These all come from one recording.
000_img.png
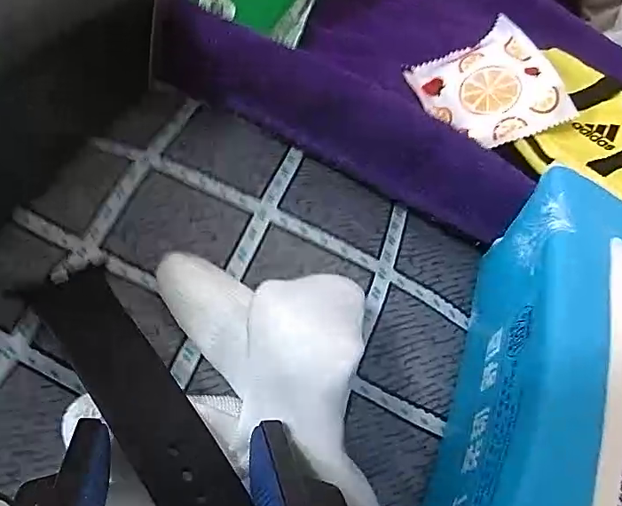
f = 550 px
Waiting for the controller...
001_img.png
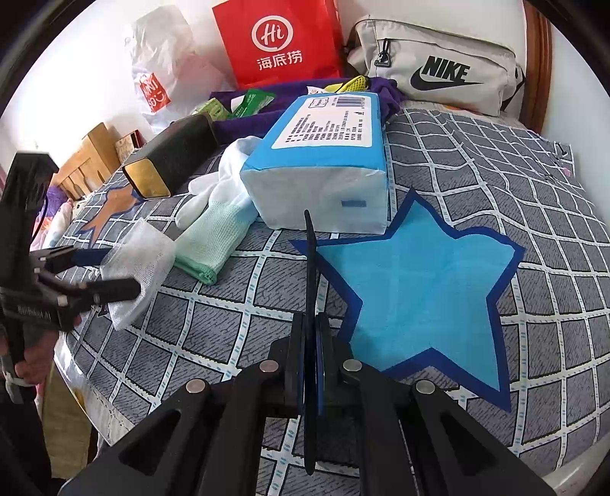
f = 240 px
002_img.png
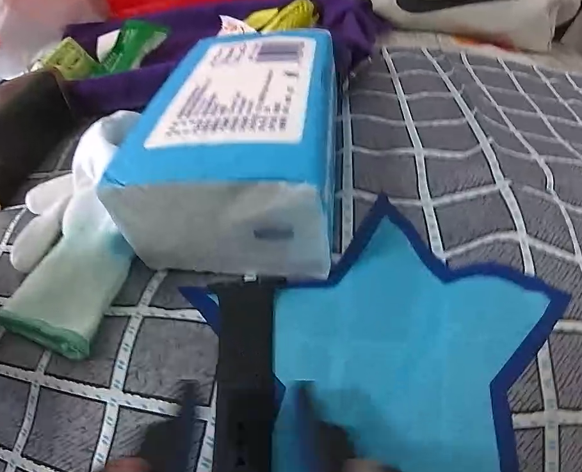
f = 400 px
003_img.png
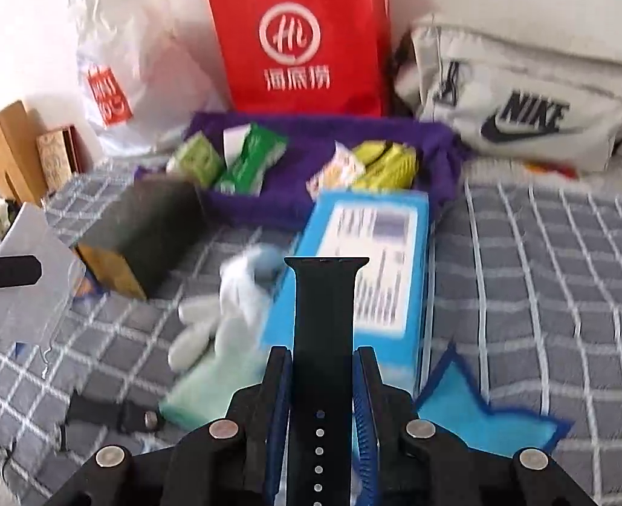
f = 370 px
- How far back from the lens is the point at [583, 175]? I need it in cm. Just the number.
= 39.3
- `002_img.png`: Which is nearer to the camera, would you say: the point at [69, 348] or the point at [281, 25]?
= point at [69, 348]
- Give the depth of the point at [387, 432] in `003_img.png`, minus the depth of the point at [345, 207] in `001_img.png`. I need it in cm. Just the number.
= -6.1
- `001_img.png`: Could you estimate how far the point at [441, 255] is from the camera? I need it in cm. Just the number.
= 13.2
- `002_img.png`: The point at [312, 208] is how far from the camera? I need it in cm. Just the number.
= 13.8
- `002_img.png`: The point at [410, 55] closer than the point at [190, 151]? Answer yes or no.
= No
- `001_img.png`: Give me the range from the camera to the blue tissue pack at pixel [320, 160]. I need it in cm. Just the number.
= 12.3
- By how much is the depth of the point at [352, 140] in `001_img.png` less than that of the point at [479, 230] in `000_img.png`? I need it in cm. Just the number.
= 5.6
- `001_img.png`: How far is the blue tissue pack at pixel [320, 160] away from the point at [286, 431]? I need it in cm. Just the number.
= 14.3
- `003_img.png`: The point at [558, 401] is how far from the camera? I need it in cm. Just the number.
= 18.9
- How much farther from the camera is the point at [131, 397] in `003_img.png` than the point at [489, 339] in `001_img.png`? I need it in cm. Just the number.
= 14.8
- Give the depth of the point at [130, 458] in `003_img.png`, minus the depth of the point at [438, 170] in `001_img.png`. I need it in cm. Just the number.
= -11.8
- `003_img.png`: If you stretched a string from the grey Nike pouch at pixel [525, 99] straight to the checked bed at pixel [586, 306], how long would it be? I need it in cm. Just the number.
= 26.8
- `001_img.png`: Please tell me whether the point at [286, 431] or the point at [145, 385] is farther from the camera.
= point at [145, 385]
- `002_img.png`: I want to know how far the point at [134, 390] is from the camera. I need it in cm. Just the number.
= 13.6
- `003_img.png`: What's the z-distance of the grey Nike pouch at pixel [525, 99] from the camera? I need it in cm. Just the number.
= 37.3
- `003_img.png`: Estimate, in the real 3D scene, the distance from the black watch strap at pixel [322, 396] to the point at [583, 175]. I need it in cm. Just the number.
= 47.9
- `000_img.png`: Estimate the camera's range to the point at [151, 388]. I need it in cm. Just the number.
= 12.2
